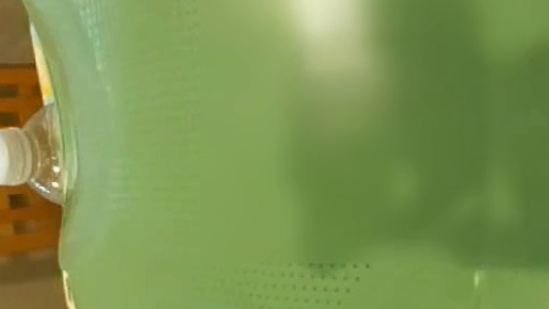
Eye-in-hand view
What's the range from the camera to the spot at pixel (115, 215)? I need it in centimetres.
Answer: 26.2 centimetres.
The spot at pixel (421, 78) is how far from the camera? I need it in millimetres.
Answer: 162 millimetres.
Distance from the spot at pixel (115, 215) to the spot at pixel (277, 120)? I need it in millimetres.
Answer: 92 millimetres.
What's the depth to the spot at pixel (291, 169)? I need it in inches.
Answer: 7.6 inches.
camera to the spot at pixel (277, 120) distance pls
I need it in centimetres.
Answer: 19.4 centimetres.
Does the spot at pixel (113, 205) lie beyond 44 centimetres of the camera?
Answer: No.
